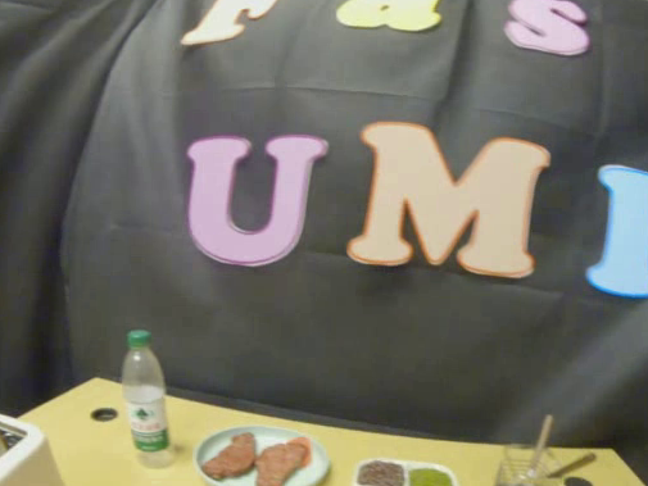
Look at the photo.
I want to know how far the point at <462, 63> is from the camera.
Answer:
825 mm
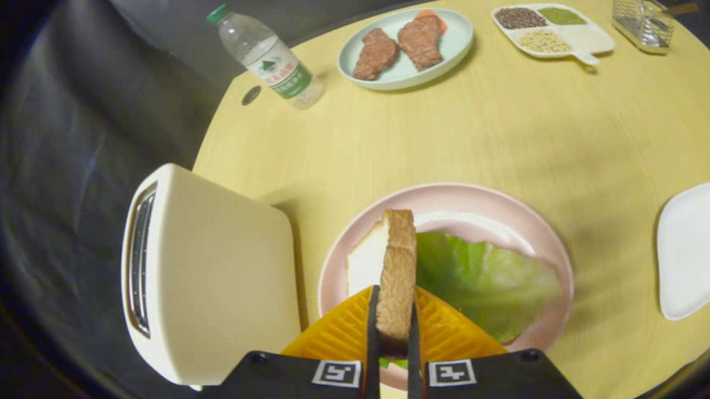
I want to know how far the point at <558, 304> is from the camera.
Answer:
144 mm
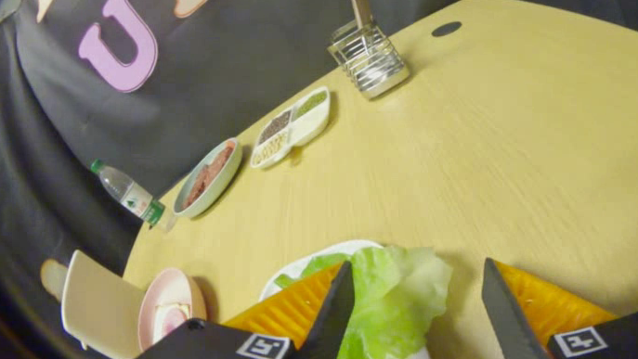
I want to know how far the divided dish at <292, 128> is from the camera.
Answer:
481 mm
